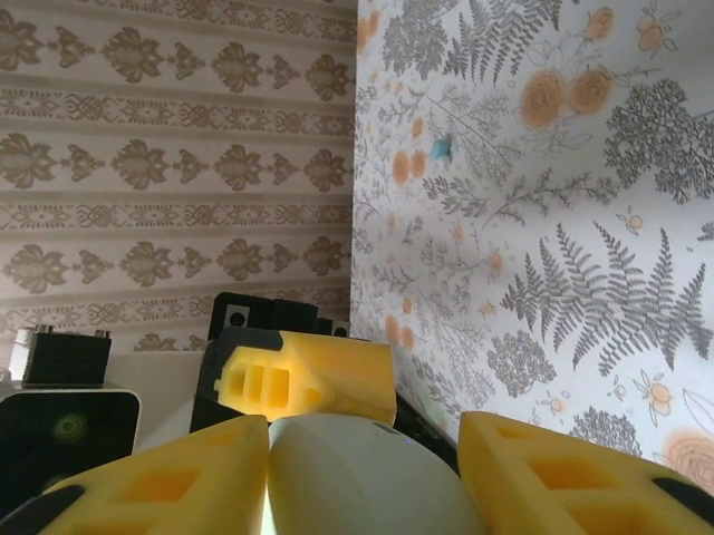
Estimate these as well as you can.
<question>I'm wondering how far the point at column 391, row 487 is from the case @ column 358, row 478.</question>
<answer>My estimate is 0.6 centimetres.</answer>
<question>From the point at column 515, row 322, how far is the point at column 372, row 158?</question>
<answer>Straight line: 31.8 centimetres.</answer>
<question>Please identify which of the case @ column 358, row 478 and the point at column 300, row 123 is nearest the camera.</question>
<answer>The case @ column 358, row 478, it seems.</answer>
